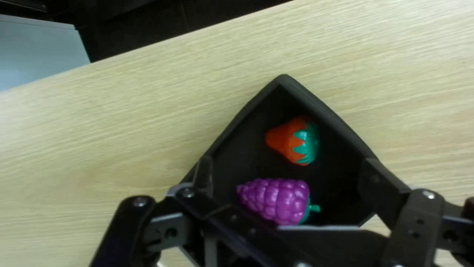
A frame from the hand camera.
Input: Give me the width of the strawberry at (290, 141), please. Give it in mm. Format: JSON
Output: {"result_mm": 41}
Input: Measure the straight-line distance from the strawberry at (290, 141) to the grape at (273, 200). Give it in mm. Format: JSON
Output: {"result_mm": 60}
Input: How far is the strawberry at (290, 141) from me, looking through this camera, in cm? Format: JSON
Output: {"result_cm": 24.7}
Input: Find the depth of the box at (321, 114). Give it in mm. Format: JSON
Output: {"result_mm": 231}
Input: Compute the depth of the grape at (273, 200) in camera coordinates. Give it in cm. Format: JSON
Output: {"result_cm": 26.0}
